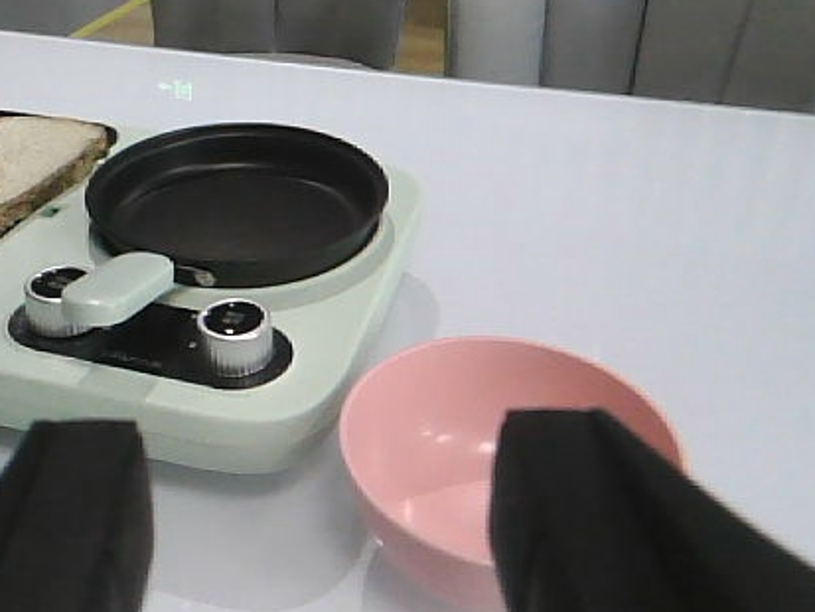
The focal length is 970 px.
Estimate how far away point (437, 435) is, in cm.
43.1
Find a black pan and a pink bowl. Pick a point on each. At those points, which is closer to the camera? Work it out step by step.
Black pan: at (249, 204), depth ≈ 55.8 cm
Pink bowl: at (419, 421), depth ≈ 42.8 cm
Compare the depths: 42.8 < 55.8
Closer: pink bowl
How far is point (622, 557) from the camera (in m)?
0.086
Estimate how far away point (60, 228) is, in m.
0.527
